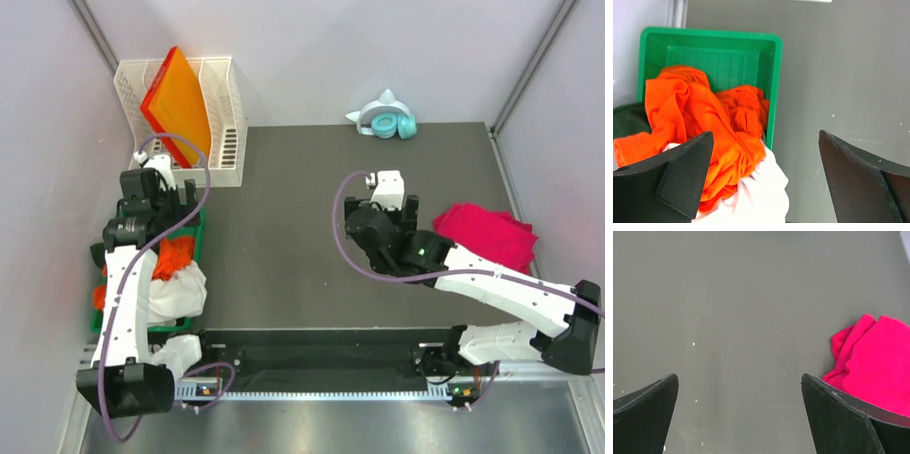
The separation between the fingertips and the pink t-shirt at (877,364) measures 318mm.
